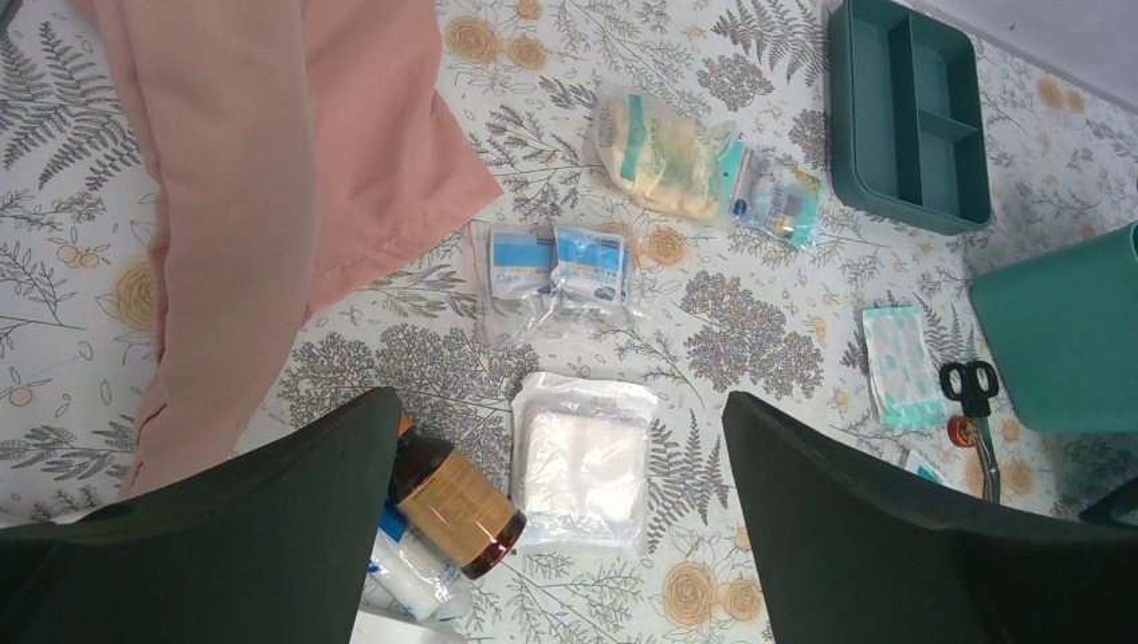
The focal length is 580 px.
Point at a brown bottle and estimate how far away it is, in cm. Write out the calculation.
Pixel: (463, 515)
Edges: (418, 527), (475, 468)
Apparent size = √((475 - 418)² + (527 - 468)²) = 82 px
Actual size ≈ 4.1 cm
Depth = focal length × actual size / apparent size = 580 × 4.1 / 82 = 29.0 cm
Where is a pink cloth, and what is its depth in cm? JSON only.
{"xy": [294, 124], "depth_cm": 15.0}
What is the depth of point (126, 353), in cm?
30.3
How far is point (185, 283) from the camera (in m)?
0.159
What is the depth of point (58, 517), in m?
0.275
